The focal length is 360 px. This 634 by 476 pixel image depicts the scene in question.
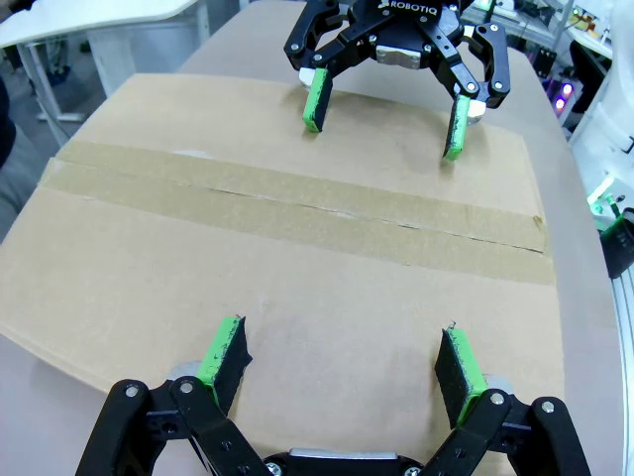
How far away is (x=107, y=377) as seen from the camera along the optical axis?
131mm

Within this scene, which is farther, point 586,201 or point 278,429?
point 586,201

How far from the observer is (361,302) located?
0.157 metres

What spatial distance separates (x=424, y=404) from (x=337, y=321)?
0.051 m

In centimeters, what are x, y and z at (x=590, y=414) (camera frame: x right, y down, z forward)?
(23.5, 14.6, 21.9)

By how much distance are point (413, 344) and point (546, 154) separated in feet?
1.304

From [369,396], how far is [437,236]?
0.308ft

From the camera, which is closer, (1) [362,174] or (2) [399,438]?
(2) [399,438]

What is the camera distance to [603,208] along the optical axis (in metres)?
0.500

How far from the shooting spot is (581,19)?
1073 mm

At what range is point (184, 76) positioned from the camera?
0.274m

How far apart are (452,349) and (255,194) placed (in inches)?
5.19

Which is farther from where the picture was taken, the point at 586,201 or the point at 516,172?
the point at 586,201

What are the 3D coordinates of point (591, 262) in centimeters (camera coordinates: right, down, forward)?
(29.5, 2.0, 30.8)

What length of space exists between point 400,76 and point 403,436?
0.474 m

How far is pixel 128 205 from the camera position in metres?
0.191

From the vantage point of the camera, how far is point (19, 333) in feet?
0.447

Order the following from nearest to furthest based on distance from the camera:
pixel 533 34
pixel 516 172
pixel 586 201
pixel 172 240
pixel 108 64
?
pixel 172 240, pixel 516 172, pixel 586 201, pixel 533 34, pixel 108 64

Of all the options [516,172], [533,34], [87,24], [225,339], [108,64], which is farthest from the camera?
[108,64]

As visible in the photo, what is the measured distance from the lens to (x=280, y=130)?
23.2cm

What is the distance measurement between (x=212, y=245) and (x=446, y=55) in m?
0.192

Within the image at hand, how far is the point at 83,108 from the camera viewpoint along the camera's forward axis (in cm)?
177.4

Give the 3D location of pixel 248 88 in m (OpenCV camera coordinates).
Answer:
(-0.055, -0.121, 0.261)
